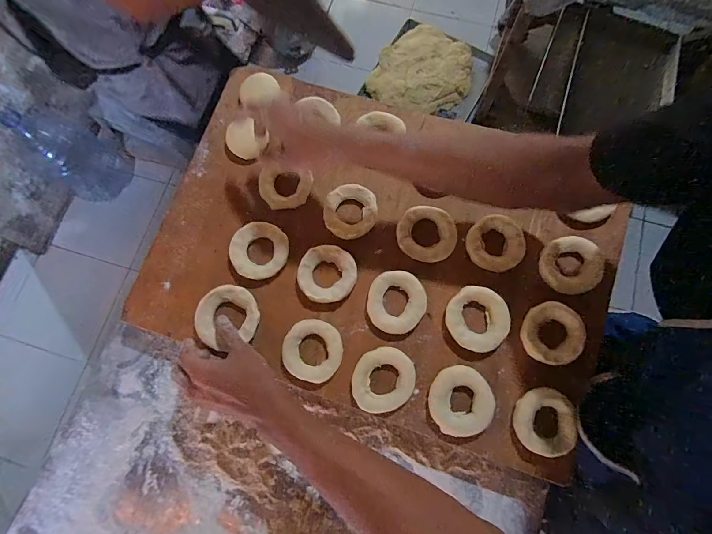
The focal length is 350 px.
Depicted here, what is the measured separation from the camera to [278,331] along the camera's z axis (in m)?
0.454

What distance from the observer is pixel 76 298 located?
1.472 m

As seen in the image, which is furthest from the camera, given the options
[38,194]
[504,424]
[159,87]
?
[38,194]

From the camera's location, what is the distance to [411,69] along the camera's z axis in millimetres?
1500

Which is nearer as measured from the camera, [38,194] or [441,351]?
[441,351]

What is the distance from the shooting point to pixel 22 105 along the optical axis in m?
1.283

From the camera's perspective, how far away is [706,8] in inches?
36.55

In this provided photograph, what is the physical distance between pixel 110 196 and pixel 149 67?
120.2cm

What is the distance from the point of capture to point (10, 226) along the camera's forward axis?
1.395m

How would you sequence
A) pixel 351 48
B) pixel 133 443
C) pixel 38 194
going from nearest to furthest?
pixel 133 443, pixel 351 48, pixel 38 194

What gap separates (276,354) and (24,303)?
166.3 centimetres

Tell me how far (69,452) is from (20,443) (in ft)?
4.417

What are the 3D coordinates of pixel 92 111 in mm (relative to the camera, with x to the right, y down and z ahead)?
(-1063, -627, 1425)

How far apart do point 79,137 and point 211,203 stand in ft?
4.388

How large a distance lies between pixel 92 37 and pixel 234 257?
0.445 m

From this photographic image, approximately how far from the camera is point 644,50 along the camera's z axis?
1.051 m

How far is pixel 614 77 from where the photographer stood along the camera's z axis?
1140mm

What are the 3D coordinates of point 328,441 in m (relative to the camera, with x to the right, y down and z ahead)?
(-0.027, 0.169, 0.342)

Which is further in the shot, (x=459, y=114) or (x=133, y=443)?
(x=459, y=114)

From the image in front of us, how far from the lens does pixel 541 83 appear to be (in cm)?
128.5

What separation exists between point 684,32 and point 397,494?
140.5cm

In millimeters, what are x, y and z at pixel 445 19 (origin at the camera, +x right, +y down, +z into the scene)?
(426, -1174, 1675)

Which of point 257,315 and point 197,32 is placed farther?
point 197,32
